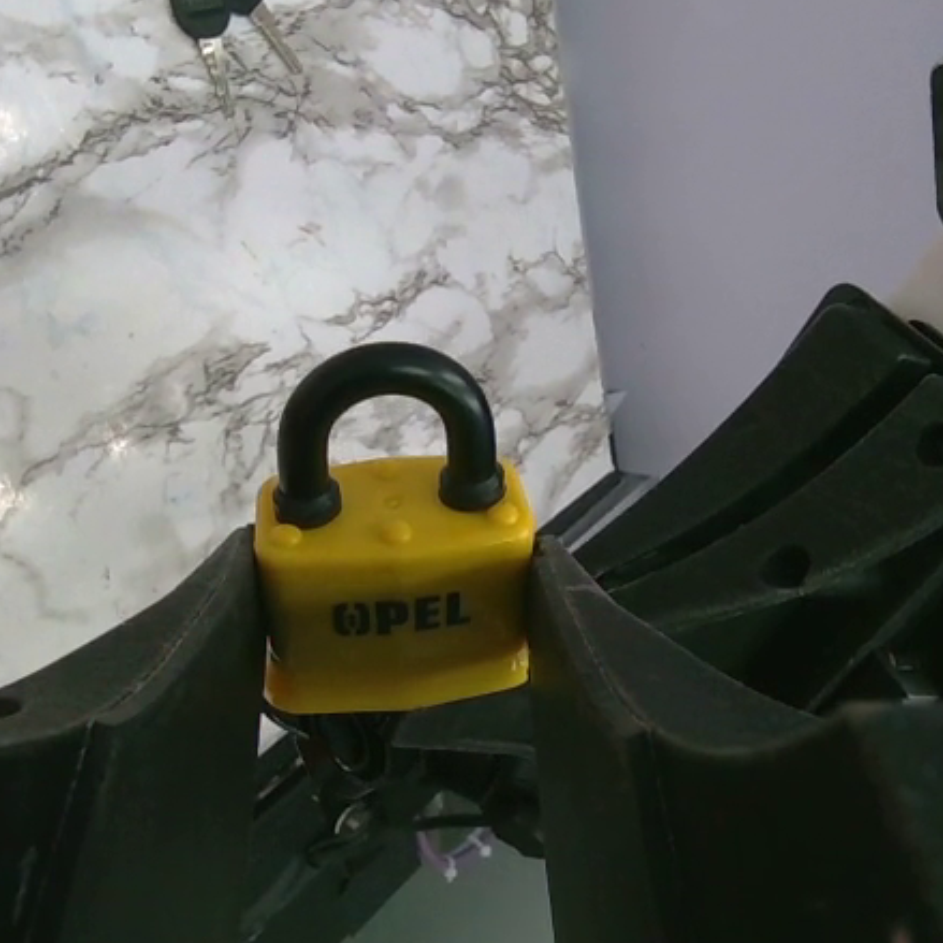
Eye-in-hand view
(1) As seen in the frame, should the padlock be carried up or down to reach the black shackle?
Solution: up
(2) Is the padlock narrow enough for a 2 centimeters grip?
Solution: no
